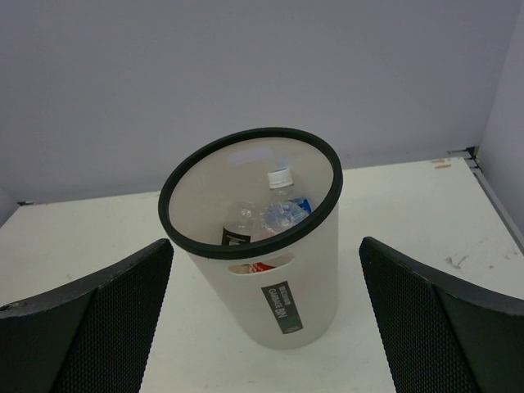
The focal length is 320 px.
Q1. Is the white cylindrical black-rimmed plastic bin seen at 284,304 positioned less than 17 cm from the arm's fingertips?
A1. No

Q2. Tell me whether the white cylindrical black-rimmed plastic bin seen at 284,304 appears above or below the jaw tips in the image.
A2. Below

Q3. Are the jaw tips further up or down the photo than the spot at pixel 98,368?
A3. Up

